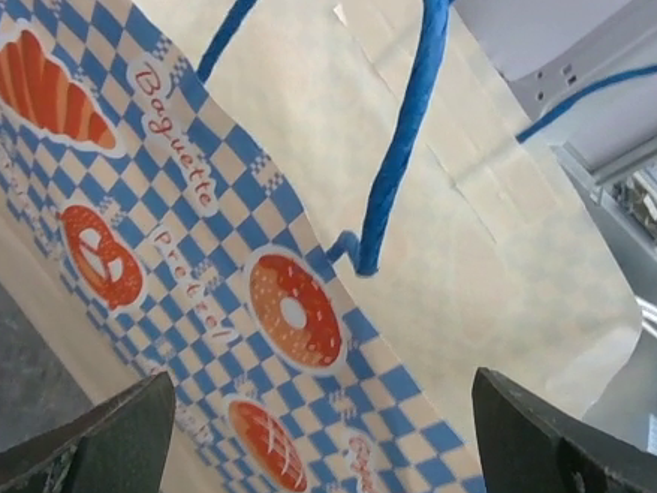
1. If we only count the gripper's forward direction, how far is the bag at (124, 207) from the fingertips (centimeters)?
10.5
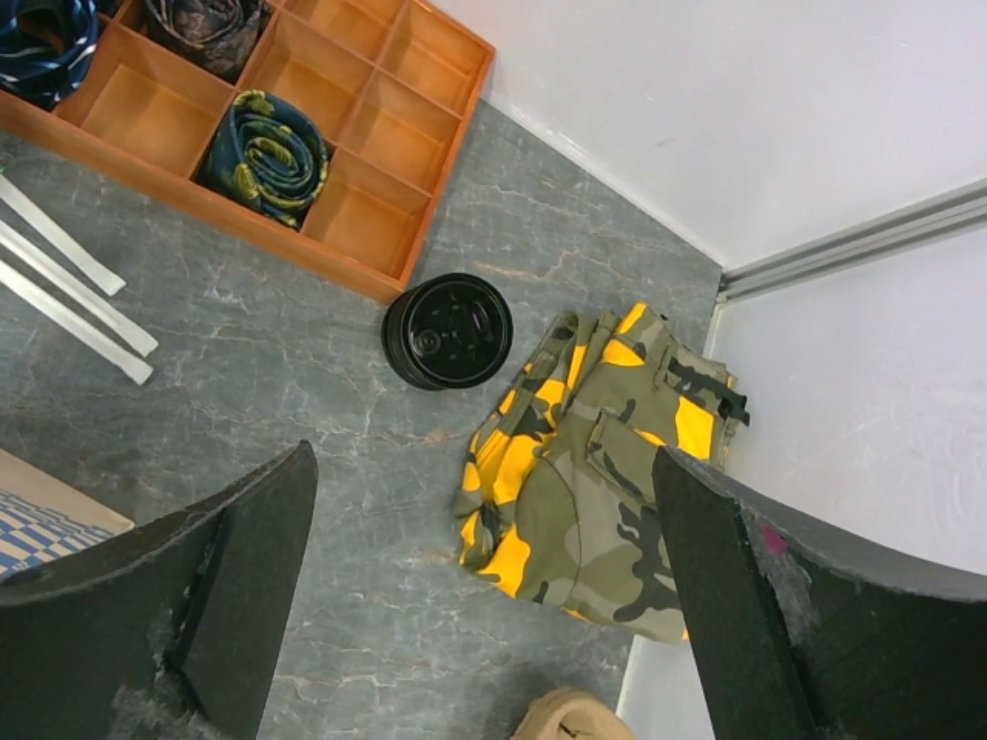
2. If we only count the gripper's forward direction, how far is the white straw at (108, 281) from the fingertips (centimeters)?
25.0
